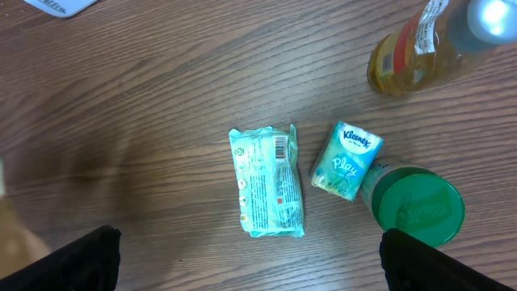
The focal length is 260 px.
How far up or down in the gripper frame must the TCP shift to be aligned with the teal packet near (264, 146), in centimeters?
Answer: down 5.3 centimeters
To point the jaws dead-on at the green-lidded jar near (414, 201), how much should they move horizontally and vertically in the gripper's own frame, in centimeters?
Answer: right 12.9 centimeters; down 6.0 centimeters
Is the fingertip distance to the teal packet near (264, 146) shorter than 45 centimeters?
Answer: yes
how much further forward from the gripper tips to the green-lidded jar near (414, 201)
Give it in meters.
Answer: 0.104 meters
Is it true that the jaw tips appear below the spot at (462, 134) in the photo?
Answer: yes
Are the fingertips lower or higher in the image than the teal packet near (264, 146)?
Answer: lower
